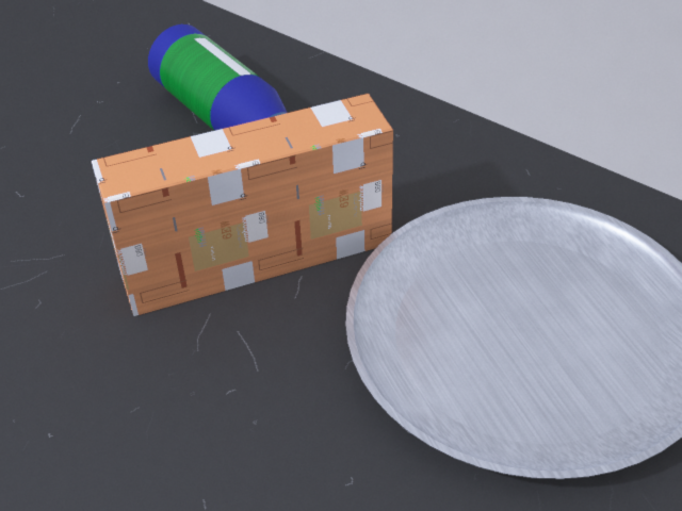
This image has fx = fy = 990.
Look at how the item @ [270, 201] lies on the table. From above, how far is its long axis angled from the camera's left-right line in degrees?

21 degrees.

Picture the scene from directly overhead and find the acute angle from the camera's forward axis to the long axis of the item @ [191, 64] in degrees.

37 degrees.

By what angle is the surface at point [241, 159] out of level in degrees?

0 degrees.

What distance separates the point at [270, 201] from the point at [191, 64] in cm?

15.6 centimeters.

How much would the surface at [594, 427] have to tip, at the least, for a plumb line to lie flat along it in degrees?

90 degrees.

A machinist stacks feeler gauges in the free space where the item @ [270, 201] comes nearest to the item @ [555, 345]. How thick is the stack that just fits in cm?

0.4 centimeters.

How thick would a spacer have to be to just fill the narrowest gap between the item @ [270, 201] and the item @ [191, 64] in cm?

4.1 centimeters.

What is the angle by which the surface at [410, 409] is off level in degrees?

23 degrees.

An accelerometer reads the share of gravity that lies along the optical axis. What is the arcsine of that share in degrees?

45 degrees.

